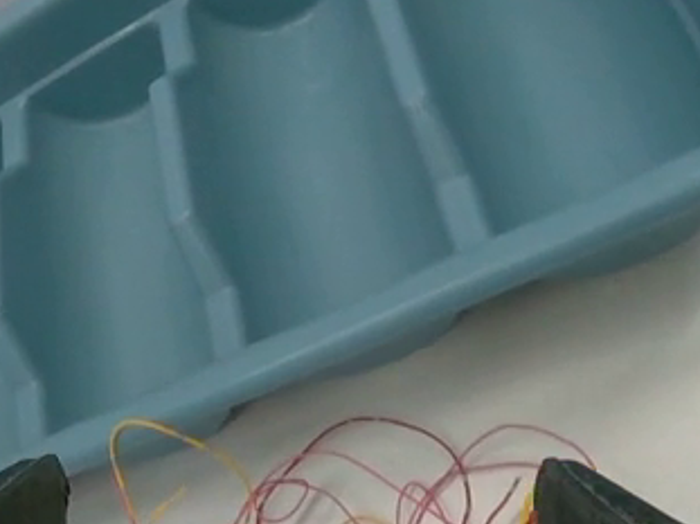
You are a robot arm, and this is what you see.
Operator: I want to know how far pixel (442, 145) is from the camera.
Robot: About 38.2 cm
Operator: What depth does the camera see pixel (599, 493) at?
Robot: About 12.0 cm
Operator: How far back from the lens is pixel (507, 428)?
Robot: About 38.1 cm
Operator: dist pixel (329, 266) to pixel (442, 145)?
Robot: About 9.3 cm
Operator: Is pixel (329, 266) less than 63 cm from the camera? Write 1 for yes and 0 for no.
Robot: 1
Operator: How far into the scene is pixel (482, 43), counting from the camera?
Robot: About 46.6 cm
